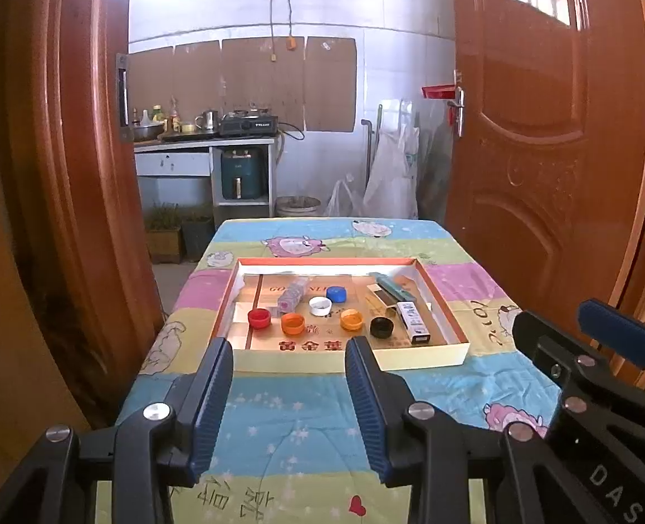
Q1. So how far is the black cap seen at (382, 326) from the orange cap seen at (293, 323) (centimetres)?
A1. 11.4 centimetres

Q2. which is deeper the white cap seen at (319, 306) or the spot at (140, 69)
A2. the spot at (140, 69)

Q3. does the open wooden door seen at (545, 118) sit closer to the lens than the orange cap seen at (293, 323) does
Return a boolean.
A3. false

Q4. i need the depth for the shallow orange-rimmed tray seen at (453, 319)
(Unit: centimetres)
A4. 41.6 centimetres

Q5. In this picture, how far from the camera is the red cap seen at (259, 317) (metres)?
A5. 0.439 metres

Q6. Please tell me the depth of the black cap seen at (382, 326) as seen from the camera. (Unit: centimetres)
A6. 42.7 centimetres

